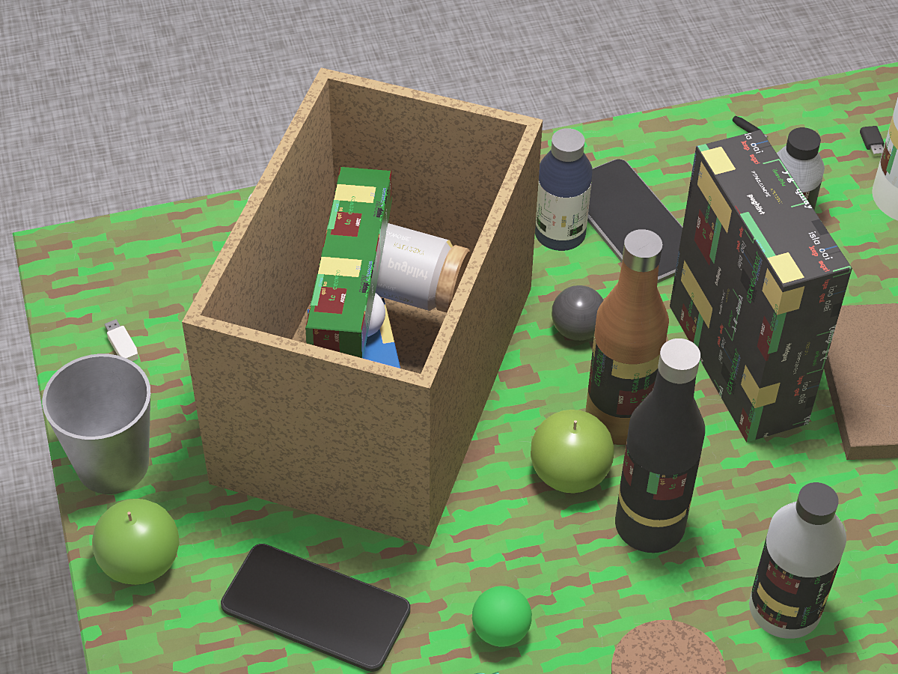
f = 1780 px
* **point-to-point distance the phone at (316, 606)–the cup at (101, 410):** 0.26 meters.
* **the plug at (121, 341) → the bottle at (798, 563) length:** 0.64 meters.
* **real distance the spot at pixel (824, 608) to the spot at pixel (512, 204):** 0.41 meters.
